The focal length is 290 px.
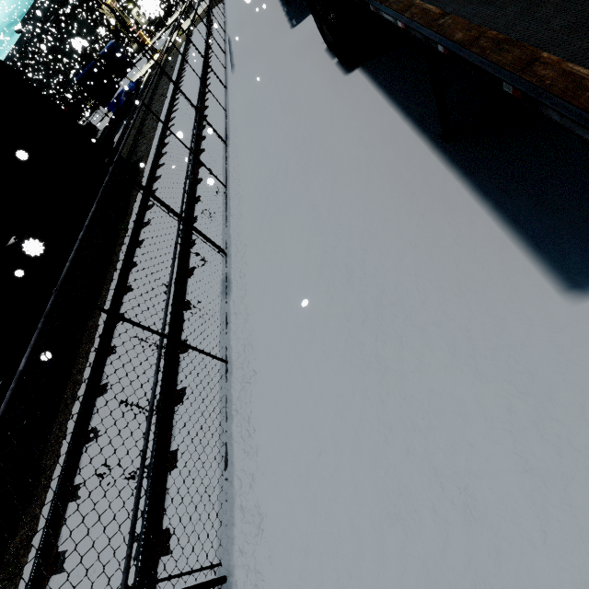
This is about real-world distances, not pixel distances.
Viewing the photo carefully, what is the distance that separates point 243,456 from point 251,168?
548 cm

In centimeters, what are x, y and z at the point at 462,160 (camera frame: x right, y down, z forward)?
(218, -174, 383)

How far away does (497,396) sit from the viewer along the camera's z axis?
2459 millimetres

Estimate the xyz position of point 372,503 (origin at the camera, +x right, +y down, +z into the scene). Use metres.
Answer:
(0.63, 1.70, 2.39)

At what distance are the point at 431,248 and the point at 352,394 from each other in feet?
6.27

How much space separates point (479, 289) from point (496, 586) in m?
2.28

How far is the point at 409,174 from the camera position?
4.19 m

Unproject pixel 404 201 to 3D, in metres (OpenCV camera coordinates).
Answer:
(1.50, -1.27, 4.00)

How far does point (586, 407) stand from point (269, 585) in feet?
9.46

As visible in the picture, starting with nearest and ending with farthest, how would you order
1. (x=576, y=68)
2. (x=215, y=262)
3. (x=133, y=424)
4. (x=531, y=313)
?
(x=576, y=68) → (x=531, y=313) → (x=133, y=424) → (x=215, y=262)

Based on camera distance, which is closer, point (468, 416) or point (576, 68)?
point (576, 68)

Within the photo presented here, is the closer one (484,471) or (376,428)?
(484,471)

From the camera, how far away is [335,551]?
2.35 m

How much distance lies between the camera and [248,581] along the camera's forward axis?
255 cm

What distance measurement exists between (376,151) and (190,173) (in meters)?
4.73

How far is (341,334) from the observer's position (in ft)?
10.8

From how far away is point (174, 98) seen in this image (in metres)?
13.7

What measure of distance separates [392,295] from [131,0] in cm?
7596

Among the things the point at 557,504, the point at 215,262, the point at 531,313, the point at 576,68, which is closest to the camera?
the point at 576,68

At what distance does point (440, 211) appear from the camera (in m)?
3.64

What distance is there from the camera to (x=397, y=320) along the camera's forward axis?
310 cm

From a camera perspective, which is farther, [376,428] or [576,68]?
[376,428]

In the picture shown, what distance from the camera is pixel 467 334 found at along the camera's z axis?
2805mm
